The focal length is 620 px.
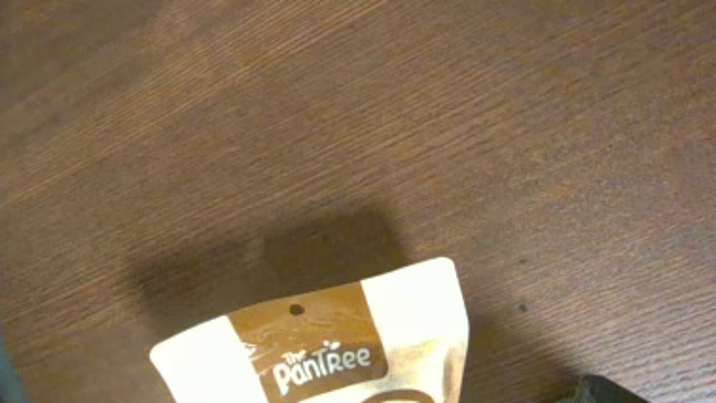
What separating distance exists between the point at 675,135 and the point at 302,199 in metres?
0.198

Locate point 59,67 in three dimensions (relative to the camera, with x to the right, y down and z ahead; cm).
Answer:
(-20.0, -9.1, 38.4)

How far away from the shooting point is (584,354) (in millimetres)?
344

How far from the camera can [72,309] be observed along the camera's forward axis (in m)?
0.375

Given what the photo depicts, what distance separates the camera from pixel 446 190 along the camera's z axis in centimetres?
35.5

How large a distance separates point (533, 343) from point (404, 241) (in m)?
0.085

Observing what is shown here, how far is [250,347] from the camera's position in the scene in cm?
31.9

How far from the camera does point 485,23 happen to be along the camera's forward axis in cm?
35.7

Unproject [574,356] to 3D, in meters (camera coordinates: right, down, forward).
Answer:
(0.110, 0.081, 0.344)

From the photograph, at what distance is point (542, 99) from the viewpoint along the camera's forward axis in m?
0.352

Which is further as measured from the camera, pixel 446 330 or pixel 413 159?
pixel 413 159

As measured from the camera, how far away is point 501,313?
349 millimetres

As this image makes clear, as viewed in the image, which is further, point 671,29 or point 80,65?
point 80,65

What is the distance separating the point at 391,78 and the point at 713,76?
16.2 cm

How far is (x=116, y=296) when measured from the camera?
0.373 metres

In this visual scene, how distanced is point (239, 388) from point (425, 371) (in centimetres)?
9.7

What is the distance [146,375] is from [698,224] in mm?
316

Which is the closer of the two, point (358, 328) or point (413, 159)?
point (358, 328)

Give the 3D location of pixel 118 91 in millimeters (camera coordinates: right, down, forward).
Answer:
(-156, -71, 379)

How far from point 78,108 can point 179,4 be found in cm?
9.6

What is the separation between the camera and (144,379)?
36.8 cm
